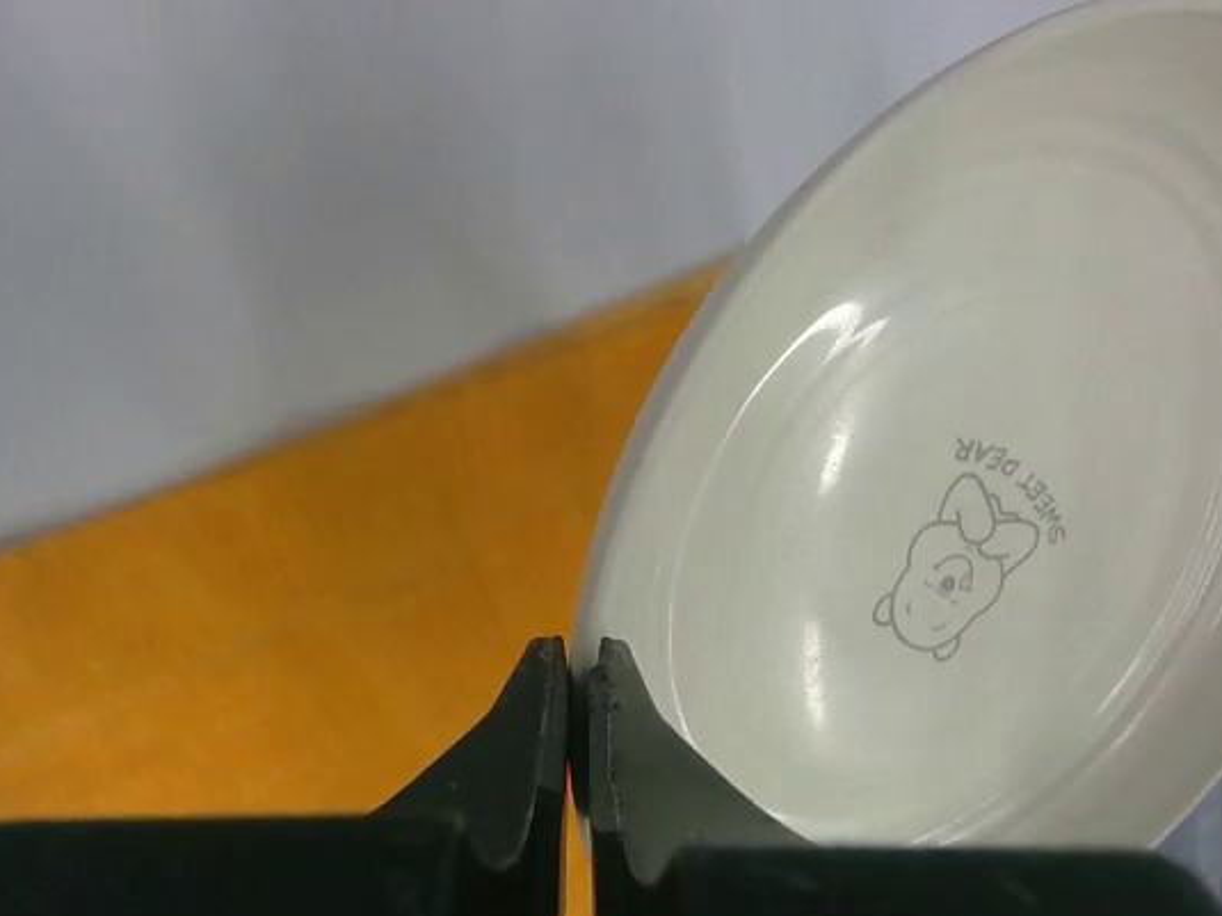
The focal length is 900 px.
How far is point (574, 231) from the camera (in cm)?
30.1
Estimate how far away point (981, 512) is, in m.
0.186
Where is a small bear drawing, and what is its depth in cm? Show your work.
Location: (969, 549)
Edge pixels: (902, 639), (1000, 507)
Span in the image = sqrt((1000 - 902)^2 + (639 - 507)^2) = 164 px
Actual span ≈ 3.5 cm
Depth = focal length * actual span / span in the image = 900 * 3.5 / 164 = 19.2 cm
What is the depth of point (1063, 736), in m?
0.221
